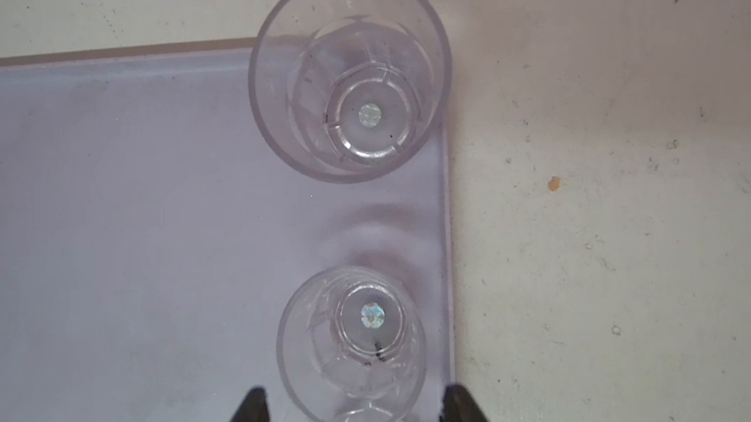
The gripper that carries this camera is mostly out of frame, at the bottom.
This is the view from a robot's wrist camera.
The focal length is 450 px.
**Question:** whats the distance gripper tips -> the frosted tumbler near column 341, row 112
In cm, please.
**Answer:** About 19.3 cm.

